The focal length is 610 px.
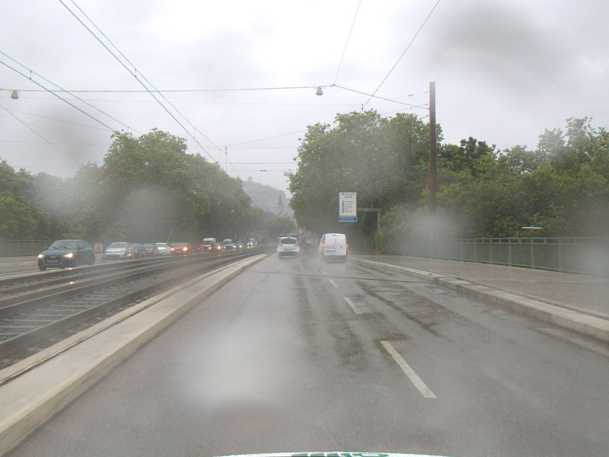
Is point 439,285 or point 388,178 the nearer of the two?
point 439,285

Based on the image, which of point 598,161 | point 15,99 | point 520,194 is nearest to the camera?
point 15,99

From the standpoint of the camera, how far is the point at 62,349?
6.95 m

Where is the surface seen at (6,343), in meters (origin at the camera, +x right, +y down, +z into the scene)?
(-3.86, 1.42, 8.00)

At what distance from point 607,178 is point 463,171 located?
13.0 meters

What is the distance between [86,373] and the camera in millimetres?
5802

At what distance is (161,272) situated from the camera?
22.3 meters

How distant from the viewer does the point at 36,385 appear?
5.30m

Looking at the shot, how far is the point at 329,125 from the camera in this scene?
7206cm

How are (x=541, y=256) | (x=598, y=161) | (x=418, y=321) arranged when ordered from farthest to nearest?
(x=598, y=161)
(x=541, y=256)
(x=418, y=321)

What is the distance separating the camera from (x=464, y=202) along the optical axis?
5565 centimetres

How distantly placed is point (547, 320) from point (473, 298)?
3.83m

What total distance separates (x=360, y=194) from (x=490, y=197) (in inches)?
799

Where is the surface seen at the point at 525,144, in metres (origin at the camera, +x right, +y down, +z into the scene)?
(20.56, -7.45, 56.90)

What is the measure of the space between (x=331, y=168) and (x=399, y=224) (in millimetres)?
17479

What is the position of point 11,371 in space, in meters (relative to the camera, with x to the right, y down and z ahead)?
(-2.78, 1.30, 5.86)

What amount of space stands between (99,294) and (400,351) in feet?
30.2

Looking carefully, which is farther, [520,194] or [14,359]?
[520,194]

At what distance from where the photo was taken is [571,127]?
53.5m

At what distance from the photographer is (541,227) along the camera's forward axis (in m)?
44.0

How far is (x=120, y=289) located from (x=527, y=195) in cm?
3906

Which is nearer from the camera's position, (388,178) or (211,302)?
(211,302)

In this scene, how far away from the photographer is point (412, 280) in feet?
65.6
